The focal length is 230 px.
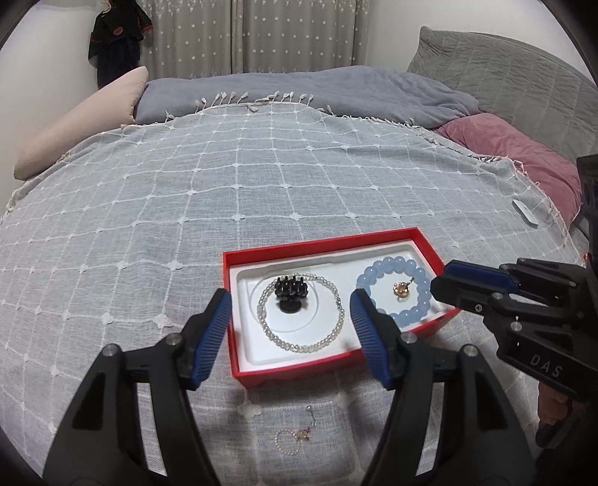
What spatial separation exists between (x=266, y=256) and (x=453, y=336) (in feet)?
0.651

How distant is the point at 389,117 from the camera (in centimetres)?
67.2

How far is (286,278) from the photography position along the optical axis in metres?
0.159

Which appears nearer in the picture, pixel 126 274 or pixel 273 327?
pixel 273 327

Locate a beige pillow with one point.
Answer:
(82, 120)

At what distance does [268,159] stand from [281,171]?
0.168ft

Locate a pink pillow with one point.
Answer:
(523, 150)

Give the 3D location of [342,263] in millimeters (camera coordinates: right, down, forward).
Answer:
(44, 23, 187)

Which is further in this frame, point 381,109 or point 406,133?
point 381,109

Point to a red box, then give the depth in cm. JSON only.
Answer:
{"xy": [299, 249], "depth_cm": 17.9}

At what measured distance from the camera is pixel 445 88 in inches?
30.50

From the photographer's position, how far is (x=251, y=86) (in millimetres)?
692

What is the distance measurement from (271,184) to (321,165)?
11.0 cm

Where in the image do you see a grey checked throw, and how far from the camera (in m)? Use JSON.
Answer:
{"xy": [224, 187], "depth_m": 0.322}

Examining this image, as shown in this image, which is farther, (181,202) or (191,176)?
(191,176)

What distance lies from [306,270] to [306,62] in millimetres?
2344

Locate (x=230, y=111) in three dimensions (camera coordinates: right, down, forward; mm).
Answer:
(-177, -374, 605)

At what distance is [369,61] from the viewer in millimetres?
1703

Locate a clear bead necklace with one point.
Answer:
(303, 344)

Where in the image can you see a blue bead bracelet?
(407, 318)

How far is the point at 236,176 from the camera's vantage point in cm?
34.6

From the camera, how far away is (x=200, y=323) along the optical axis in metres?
0.085

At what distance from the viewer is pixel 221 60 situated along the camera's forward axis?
159.2cm
